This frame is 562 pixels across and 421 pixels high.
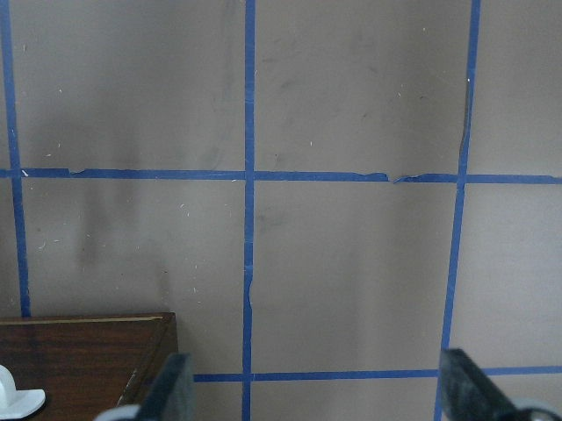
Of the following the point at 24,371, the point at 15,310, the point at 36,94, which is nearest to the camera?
the point at 24,371

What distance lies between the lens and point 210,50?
416 millimetres

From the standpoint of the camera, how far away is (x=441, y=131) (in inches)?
17.58

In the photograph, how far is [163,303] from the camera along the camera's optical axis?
46.1 centimetres

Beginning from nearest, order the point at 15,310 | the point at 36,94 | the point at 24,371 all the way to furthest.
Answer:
the point at 24,371 < the point at 36,94 < the point at 15,310

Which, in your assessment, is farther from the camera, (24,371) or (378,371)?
(378,371)

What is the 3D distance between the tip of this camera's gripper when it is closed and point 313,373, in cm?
35.5

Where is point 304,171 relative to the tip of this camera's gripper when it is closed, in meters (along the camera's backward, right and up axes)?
(-0.284, 0.012, 0.102)

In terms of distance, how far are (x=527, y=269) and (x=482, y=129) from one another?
17.8 cm

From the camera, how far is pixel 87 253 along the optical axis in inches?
17.51

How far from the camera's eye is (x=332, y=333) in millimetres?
480

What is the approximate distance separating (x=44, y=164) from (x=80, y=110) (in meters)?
0.069

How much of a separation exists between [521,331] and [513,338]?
1.4 cm

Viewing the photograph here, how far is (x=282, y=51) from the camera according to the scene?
421mm

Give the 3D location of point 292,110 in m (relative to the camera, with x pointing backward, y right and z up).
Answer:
(-0.432, 0.011, 0.107)

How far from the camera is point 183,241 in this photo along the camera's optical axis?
45.0 cm

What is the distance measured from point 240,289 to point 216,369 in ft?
0.335

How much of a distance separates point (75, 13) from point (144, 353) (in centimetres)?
33.8

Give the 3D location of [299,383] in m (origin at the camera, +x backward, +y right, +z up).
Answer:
(-0.488, 0.020, -0.206)

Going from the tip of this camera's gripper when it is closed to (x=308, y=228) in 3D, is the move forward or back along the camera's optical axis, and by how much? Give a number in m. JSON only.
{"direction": "forward", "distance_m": 0.296}

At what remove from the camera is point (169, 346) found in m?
0.429

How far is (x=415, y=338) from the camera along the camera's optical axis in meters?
0.488

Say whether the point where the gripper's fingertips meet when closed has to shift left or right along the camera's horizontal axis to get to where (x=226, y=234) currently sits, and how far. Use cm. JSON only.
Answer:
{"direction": "left", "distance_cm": 7.3}

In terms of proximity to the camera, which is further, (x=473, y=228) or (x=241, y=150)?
(x=473, y=228)

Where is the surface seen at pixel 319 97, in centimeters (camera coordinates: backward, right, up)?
(-43.2, 3.9, 12.1)

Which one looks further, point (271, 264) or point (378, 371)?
point (378, 371)

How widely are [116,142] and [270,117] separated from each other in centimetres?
16.3
